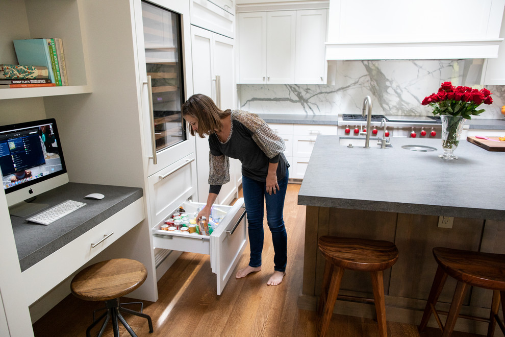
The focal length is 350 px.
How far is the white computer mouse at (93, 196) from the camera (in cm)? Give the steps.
Opposite edges: (84, 196), (104, 196)
Real span ≈ 10.7 cm
Apparent span = 104 - 84 = 20 px
Distance from the camera = focal length · real span / apparent span = 350 · 10.7 / 20 = 187.2 cm
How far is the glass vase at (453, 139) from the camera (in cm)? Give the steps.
Opposite edges: (453, 116), (450, 159)
Real span ≈ 27.3 cm
Apparent span = √((453 - 450)² + (159 - 116)²) = 43 px
Distance from the camera = focal length · real span / apparent span = 350 · 27.3 / 43 = 222.2 cm
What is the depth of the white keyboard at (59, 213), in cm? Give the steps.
Opposite edges: (26, 219), (86, 204)
Real span ≈ 29.0 cm
Apparent span = √((86 - 26)² + (219 - 204)²) = 62 px
Distance from the camera = focal length · real span / apparent span = 350 · 29.0 / 62 = 163.7 cm
